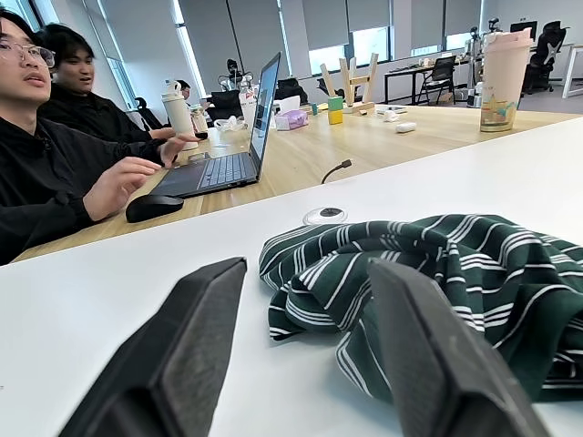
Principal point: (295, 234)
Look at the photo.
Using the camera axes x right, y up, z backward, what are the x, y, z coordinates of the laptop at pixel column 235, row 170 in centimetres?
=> (-14.1, 15.3, -62.1)
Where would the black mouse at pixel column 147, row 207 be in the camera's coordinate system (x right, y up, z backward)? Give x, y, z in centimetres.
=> (-26.4, 5.5, -48.3)
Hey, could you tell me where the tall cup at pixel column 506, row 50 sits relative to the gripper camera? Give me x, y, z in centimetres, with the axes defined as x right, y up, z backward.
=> (39.0, 35.3, -51.0)
